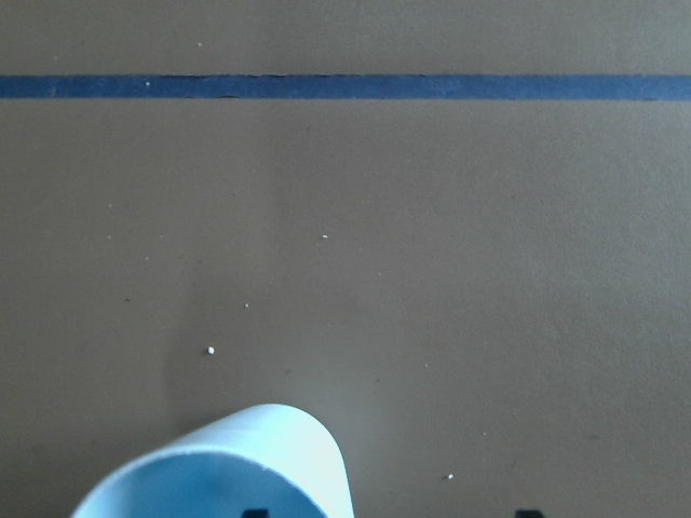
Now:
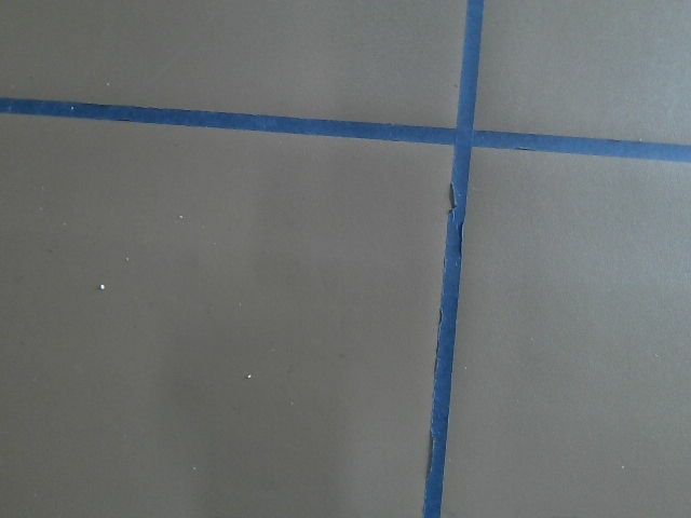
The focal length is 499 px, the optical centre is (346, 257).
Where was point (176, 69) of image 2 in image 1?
[302, 15]
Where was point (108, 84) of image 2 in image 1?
[200, 45]
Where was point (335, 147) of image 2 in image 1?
[555, 115]
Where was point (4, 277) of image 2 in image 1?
[60, 345]
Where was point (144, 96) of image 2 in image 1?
[255, 59]
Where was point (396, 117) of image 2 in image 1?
[648, 63]
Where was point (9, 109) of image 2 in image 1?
[52, 92]
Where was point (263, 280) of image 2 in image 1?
[460, 325]
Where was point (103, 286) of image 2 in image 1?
[212, 349]
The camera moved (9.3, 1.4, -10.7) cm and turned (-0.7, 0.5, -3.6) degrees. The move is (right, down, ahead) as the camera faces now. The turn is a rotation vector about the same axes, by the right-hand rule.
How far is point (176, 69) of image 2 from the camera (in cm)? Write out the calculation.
In image 1: (302, 15)
Lens distortion: small
With the camera's turn undone = (302, 15) rotated by (0.7, -0.5, 3.6) degrees = (313, 5)
Disparity in x = 313 - 176 = 137 px
Pixels from centre = 313 - 346 = -33 px
Depth = (focal length * move right - pixels from centre * move ahead) / disparity = (499 * 9.3 - (-33) * (-10.7)) / 137 = (4640.7 - 353.1) / 137 = 4287.6 / 137 = 31.3 cm
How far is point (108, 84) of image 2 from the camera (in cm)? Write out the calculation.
In image 1: (200, 45)
Lens distortion: small
With the camera's turn undone = (200, 45) rotated by (0.7, -0.5, 3.6) degrees = (208, 28)
Disparity in x = 208 - 108 = 100 px
Pixels from centre = 208 - 346 = -138 px
Depth = (focal length * move right - pixels from centre * move ahead) / disparity = (499 * 9.3 - (-138) * (-10.7)) / 100 = (4640.7 - 1476.6) / 100 = 3164.1 / 100 = 31.6 cm
